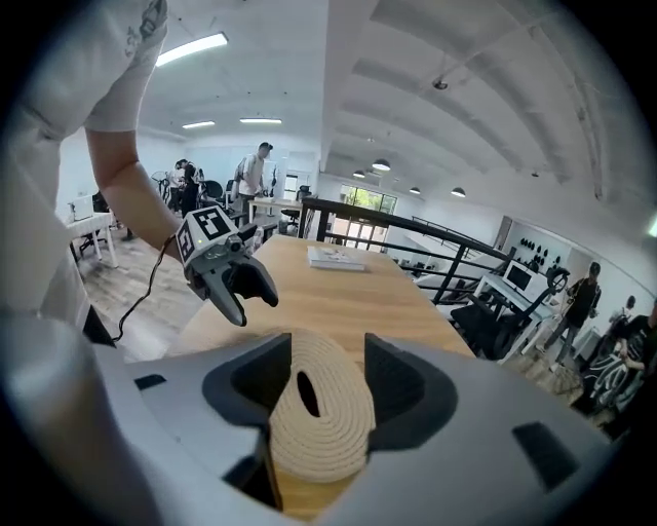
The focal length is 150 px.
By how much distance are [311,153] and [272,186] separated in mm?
1762

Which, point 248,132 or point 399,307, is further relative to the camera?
point 248,132

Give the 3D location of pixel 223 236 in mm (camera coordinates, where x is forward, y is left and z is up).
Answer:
(227, 171, 38)

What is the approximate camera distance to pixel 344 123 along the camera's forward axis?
12.634 feet

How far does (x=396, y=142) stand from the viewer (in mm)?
4148

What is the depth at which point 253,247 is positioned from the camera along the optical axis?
1491mm

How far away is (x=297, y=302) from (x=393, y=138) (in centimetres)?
577.6

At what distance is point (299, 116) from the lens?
378.7 cm

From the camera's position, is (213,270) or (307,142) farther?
(307,142)

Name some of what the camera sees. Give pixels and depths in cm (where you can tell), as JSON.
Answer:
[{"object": "booklet", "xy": [336, 259], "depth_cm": 70.9}, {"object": "coiled lid", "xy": [320, 412]}]

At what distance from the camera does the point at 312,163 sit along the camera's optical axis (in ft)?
16.293

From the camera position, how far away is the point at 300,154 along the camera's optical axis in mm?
4729

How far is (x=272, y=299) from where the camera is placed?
0.859 ft

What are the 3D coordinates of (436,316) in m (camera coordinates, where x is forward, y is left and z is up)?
(0.489, -0.409, -0.212)

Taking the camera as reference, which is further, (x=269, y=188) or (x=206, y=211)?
(x=269, y=188)

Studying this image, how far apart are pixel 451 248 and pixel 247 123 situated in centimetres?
885.0

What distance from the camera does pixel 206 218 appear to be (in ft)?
0.688

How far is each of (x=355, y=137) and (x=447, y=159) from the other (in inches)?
129.80
